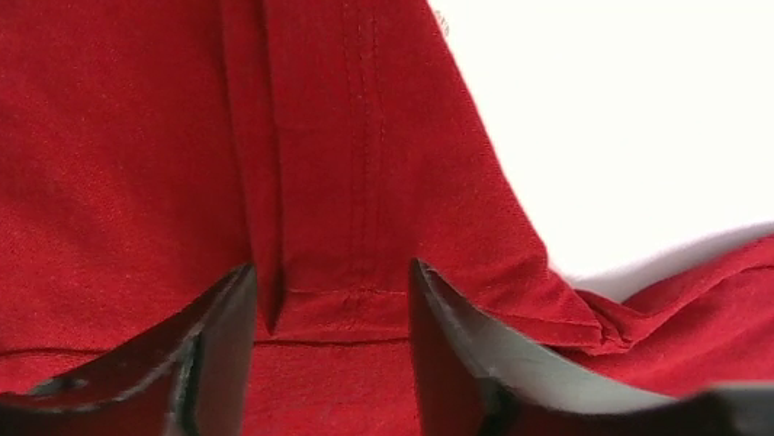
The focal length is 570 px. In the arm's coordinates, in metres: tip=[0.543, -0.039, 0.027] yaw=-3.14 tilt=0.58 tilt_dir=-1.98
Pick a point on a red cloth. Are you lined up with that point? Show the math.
Red cloth: pixel (192, 74)
Going straight down, the gripper lands at: (324, 270)
Offset right in the picture ≈ -0.030 m
Offset up in the picture ≈ 0.053 m
Picture right, in the arm's axes = (cos(yaw), sin(yaw)) = (cos(-3.14), sin(-3.14)) = (-1.000, -0.002)
Picture up, in the arm's axes = (-sin(yaw), cos(yaw)) = (0.002, -1.000)
Move = offset right * picture right + offset up * picture up = -0.030 * (-1.000, -0.002) + 0.053 * (0.002, -1.000) = (0.030, -0.053) m
Goal = tip + move = (0.543, -0.039) + (0.030, -0.053) = (0.573, -0.092) m
Distance to move = sqrt(0.030^2 + (-0.053)^2) = 0.061 m
Lined up (within 0.02 m)? 0.061 >= 0.02, so no
